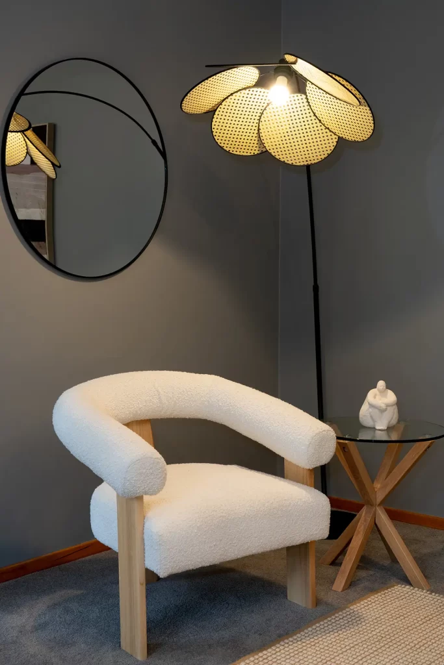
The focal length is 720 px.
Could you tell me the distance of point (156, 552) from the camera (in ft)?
6.19

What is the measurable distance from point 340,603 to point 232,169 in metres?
1.93

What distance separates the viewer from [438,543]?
114 inches

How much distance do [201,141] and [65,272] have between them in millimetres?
939

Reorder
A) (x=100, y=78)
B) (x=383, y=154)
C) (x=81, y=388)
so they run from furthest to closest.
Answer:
(x=383, y=154), (x=100, y=78), (x=81, y=388)

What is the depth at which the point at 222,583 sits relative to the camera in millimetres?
2518

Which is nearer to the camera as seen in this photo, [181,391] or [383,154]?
[181,391]

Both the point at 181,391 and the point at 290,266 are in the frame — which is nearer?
the point at 181,391

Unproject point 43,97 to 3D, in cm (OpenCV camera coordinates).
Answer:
(-63, -83, 253)

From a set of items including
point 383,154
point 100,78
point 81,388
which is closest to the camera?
point 81,388

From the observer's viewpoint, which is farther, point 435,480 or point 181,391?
point 435,480

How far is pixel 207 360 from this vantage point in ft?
10.5

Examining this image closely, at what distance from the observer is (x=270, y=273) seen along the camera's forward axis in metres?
3.54

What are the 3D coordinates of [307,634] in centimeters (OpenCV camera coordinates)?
(25, 88, 209)

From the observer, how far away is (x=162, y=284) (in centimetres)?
301

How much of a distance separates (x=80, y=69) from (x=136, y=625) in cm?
191

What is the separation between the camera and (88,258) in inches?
106

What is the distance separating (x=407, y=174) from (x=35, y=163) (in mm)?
1581

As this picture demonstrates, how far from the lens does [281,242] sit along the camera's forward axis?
11.8 ft

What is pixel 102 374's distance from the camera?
9.17 ft

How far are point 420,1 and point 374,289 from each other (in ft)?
4.05

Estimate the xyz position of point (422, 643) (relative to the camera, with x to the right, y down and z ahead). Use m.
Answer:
(0.57, 0.89, 2.04)

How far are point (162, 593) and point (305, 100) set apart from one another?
1841 mm
